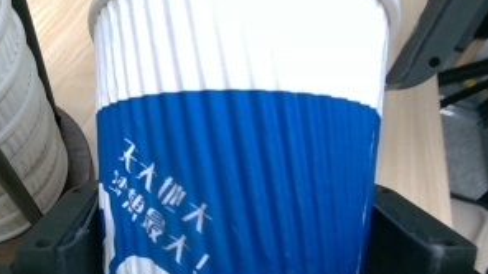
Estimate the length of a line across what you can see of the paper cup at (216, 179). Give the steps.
Actual span ≈ 5.3 cm
Endpoints: (101, 179), (373, 179)
Span in the image = 373 − 101 = 272 px
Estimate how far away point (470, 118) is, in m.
1.25
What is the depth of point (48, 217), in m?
0.08
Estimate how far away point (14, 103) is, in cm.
11.8
